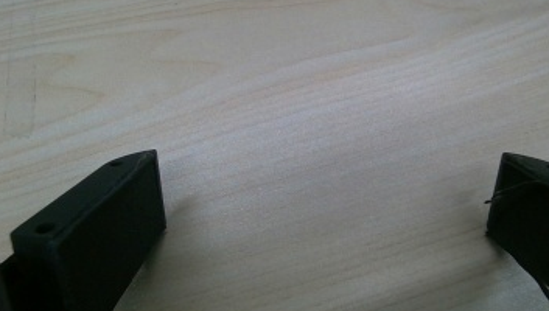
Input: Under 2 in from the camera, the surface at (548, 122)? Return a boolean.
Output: False
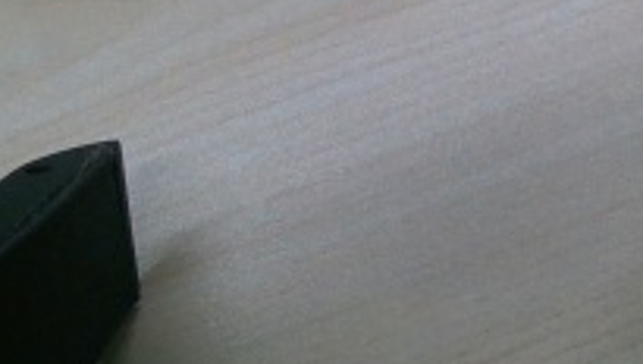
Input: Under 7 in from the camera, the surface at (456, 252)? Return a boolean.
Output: True
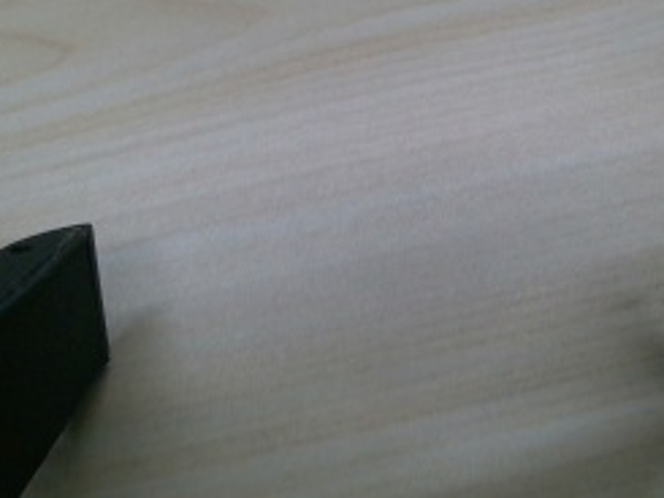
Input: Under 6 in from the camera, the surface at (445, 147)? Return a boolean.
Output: True
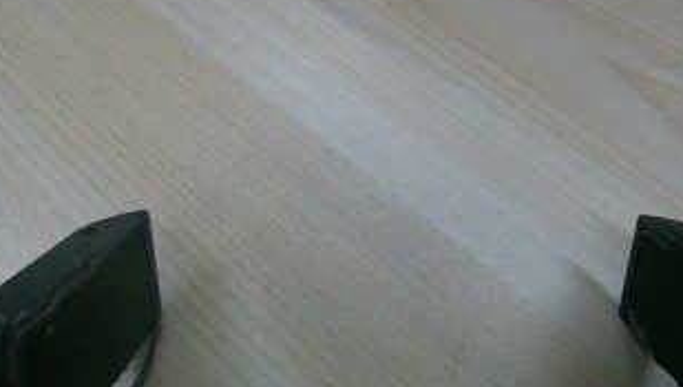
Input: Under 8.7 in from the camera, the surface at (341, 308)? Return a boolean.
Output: True
